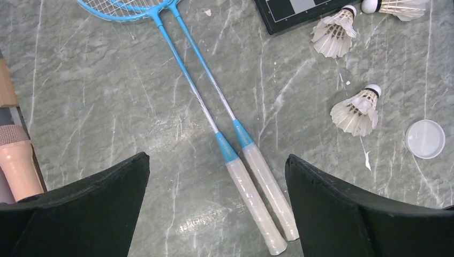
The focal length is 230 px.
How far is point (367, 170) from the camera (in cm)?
38.6
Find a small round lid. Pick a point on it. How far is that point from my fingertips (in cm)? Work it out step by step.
Where the fingertips would meet: pixel (216, 157), depth: about 14.9 cm
Small round lid: pixel (425, 138), depth: about 39.2 cm
Ahead = object depth - fingertip depth = 39.2 - 14.9 = 24.3 cm
Right of the fingertips: about 34.8 cm
Down from the fingertips: about -0.3 cm
Straight-line distance = sqrt(ahead^2 + right^2 + down^2) = sqrt(24.3^2 + 34.8^2 + (-0.3)^2) = 42.4 cm
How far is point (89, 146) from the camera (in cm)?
36.0
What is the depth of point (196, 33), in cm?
37.2
